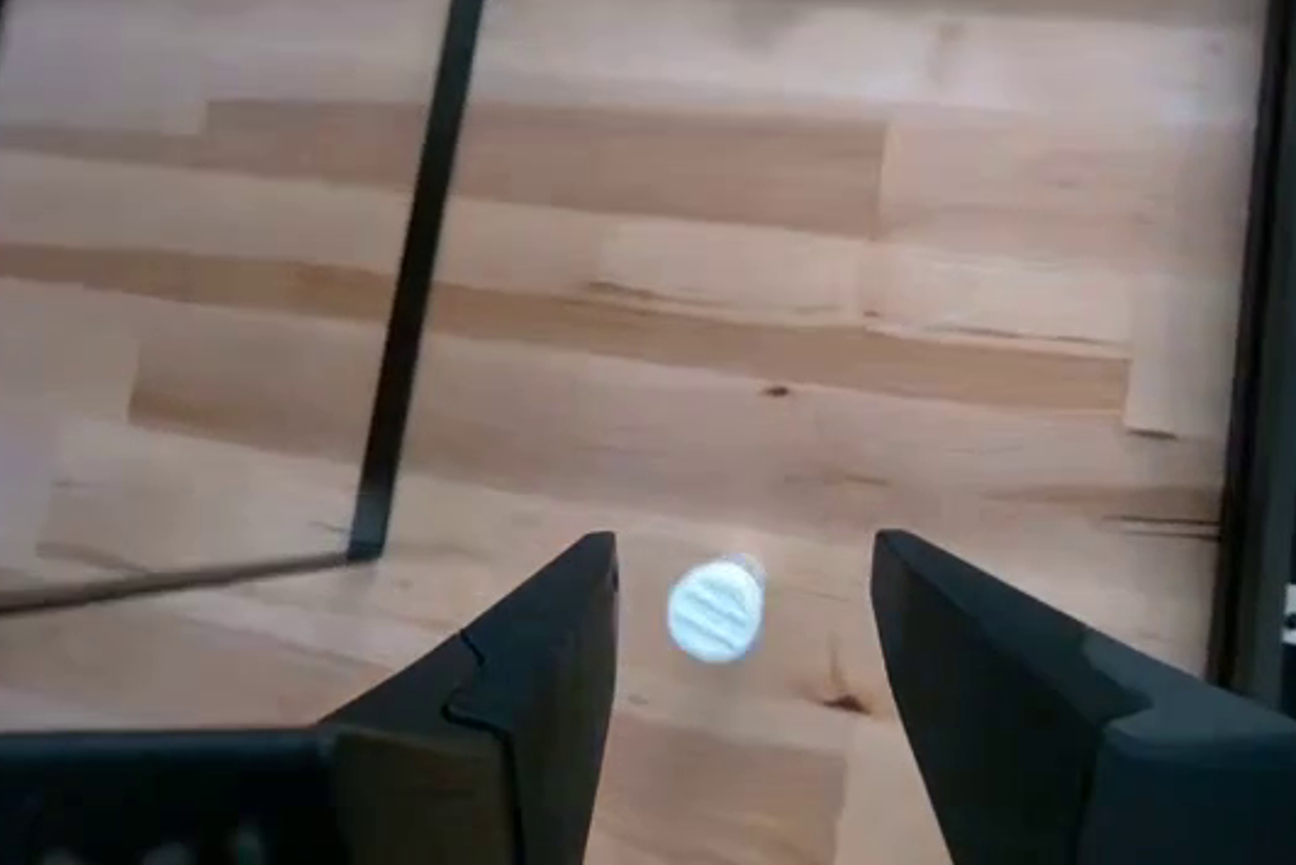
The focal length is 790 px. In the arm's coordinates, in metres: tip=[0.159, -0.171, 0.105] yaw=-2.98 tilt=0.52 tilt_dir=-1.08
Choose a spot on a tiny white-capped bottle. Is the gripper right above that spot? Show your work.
Tiny white-capped bottle: pixel (717, 612)
Spot straight below the gripper: (796, 543)
Gap right in the picture ≈ -0.022 m
Gap up in the picture ≈ -0.020 m
Picture right, in the arm's axes = (cos(yaw), sin(yaw)) = (cos(-2.98), sin(-2.98)) = (-0.987, -0.161)
Picture up, in the arm's axes = (-sin(yaw), cos(yaw)) = (0.161, -0.987)
Move = gap right · picture right + gap up · picture up = -0.022 · (-0.987, -0.161) + (-0.020) · (0.161, -0.987) = (0.018, 0.023) m
Goal = tip + move = (0.159, -0.171) + (0.018, 0.023) = (0.177, -0.148) m
Length of the move = √(0.018² + 0.023²) = 0.029 m
Lined up (within 0.02 m)? 0.029 ≥ 0.02, so no
